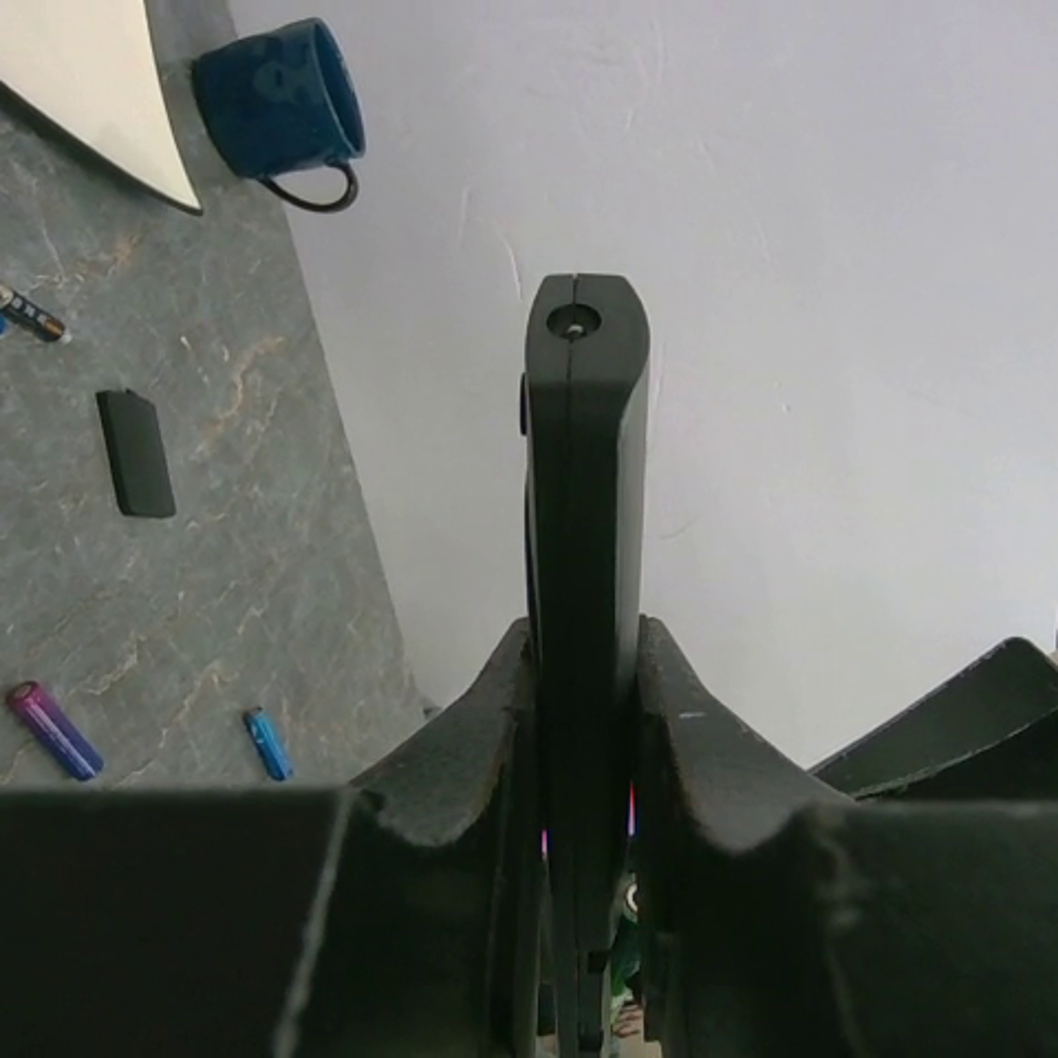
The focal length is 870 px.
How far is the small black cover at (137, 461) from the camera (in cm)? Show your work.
Actual size ≈ 5.9 cm
Endpoints: (123, 391), (149, 517)
Apparent size = √((149 - 123)² + (517 - 391)²) = 129 px
Depth = focal length × actual size / apparent size = 870 × 5.9 / 129 = 39.8 cm
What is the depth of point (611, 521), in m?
0.09
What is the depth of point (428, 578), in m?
0.77
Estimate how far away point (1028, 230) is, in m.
0.73
